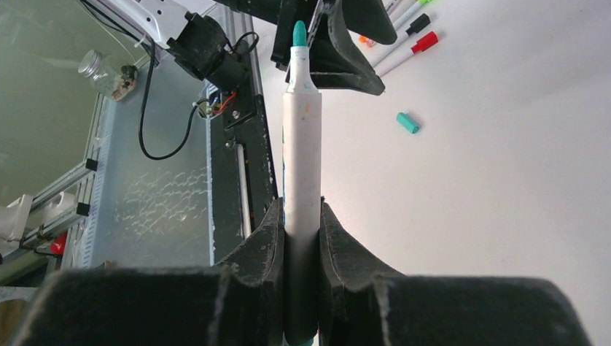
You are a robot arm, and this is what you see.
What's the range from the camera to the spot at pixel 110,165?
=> 75.1 centimetres
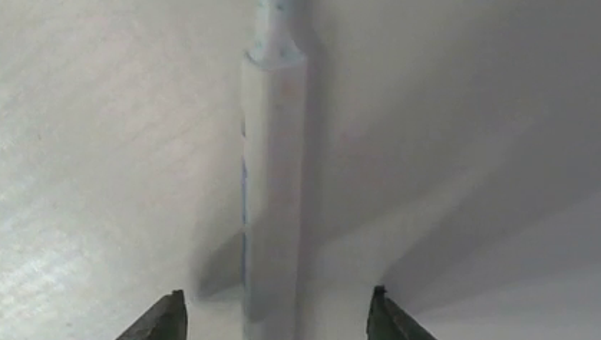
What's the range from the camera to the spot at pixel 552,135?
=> 12.4 centimetres
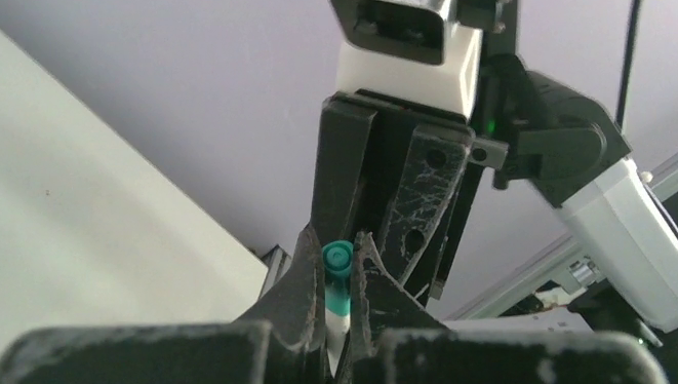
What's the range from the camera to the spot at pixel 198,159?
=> 65.1 centimetres
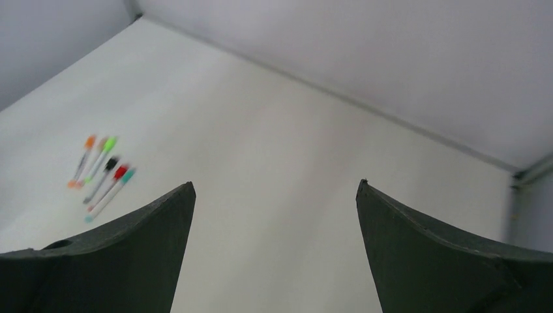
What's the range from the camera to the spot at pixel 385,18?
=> 53.5 centimetres
